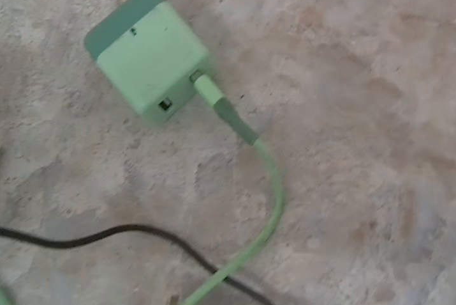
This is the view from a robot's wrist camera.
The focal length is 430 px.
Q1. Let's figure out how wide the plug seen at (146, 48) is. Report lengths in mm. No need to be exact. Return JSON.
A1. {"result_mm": 50}

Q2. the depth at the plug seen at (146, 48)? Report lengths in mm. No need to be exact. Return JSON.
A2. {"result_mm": 190}

